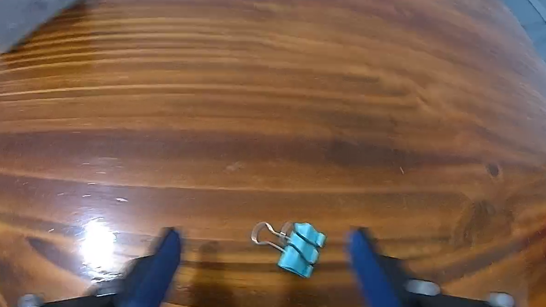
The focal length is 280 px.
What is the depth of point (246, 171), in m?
0.166
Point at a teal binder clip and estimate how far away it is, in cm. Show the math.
Location: (303, 240)
Edge pixels: (254, 227), (318, 256)
Size in pixels = sqrt((318 - 254)^2 + (256 - 227)^2) = 70 px
Actual size: about 3.9 cm
Distance from the camera = focal length * actual size / size in pixels = 280 * 3.9 / 70 = 15.6 cm
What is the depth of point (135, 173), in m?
0.154
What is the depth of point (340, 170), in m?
0.176
